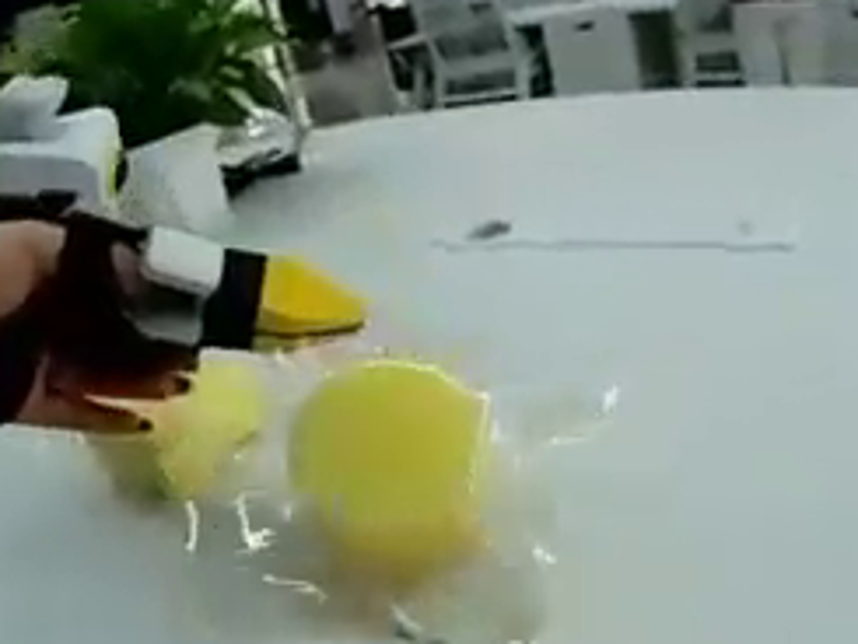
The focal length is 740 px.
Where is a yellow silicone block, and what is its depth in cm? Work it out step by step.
Location: (386, 449)
Edges: (287, 460), (482, 481)
Size in the image = √((482 − 287)² + (481 − 460)²) = 196 px
Physical size ≈ 8.0 cm
Depth = focal length × physical size ÷ size in the image = 740 × 8.0 ÷ 196 = 30.2 cm
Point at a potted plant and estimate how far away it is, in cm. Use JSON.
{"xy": [169, 57], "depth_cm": 72.6}
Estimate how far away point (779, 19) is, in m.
2.271
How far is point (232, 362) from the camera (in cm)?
41.6
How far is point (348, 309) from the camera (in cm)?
31.4
